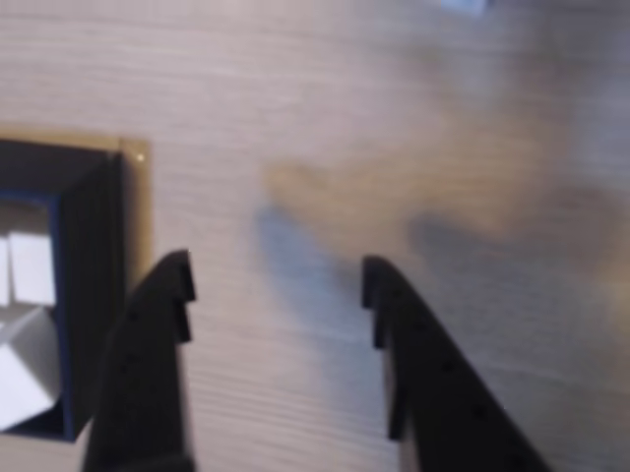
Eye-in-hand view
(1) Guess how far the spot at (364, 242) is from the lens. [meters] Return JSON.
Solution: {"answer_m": 0.174}
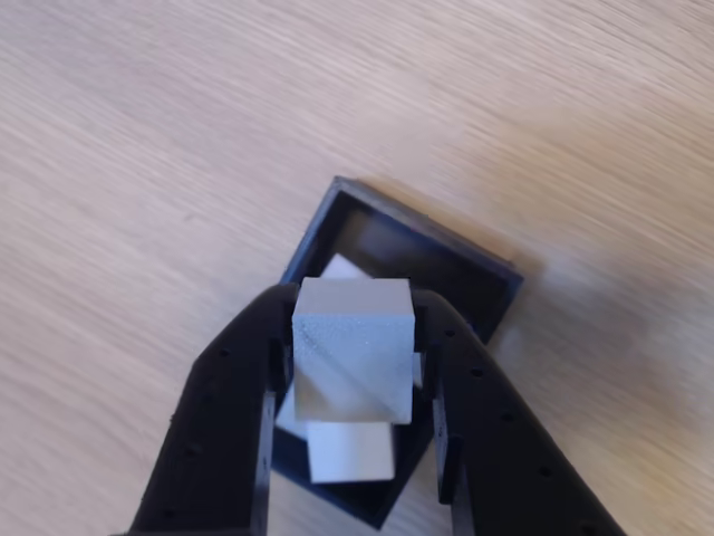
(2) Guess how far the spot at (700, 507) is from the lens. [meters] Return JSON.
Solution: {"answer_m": 0.172}
